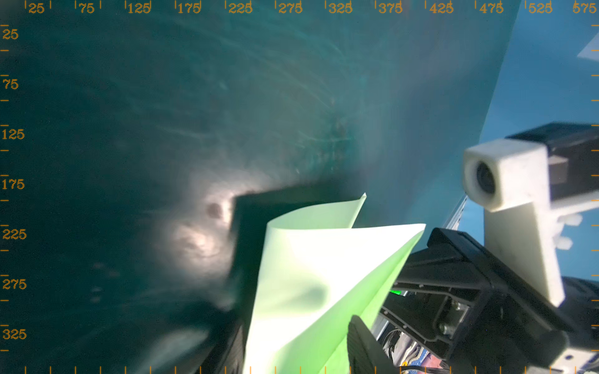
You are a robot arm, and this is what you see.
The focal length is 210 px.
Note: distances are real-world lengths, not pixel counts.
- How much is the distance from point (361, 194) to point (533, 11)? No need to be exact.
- 15 inches
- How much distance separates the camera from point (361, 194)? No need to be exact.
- 5 inches
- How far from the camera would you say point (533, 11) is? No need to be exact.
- 11 inches
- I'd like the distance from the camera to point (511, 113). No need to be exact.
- 13 inches
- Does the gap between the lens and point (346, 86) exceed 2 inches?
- Yes
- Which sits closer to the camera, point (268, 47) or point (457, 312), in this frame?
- Point (268, 47)
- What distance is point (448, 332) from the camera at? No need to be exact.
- 6 inches
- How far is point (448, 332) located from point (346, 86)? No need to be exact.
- 7 inches
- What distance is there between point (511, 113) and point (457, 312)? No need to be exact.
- 15 inches
